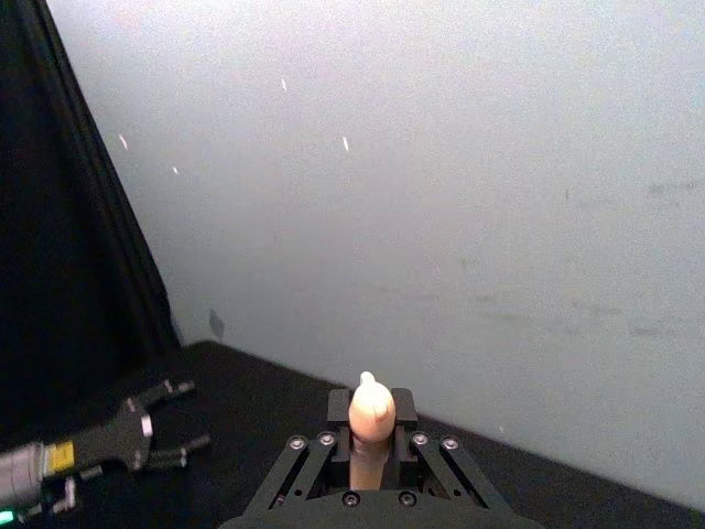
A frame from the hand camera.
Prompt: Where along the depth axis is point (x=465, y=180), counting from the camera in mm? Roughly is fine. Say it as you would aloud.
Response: four hundred fifteen millimetres

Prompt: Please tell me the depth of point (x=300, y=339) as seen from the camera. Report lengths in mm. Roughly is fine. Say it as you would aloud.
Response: seven hundred eighteen millimetres

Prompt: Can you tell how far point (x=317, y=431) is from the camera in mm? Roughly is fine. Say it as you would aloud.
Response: five hundred seventy-eight millimetres

